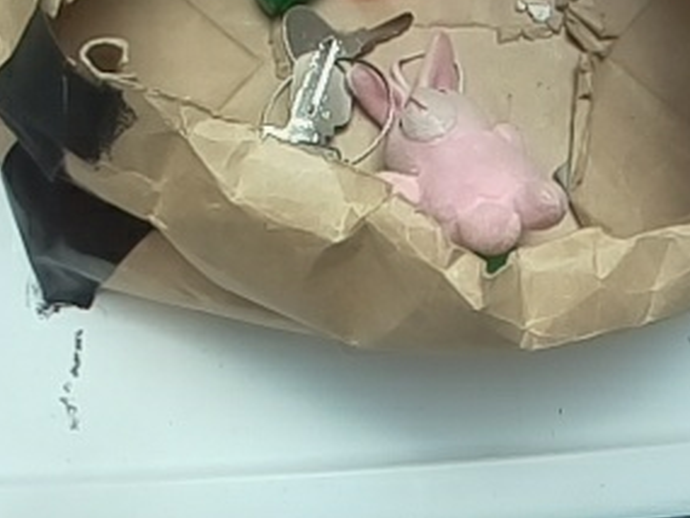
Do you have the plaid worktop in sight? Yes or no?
no
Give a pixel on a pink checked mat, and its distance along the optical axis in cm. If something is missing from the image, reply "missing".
missing
Depth of the spot at pixel (558, 381) from the viewer?
28.4 cm
Point to the white worktop, then give the depth in cm. If something is missing from the image, reply "missing".
(388, 405), 28.2 cm
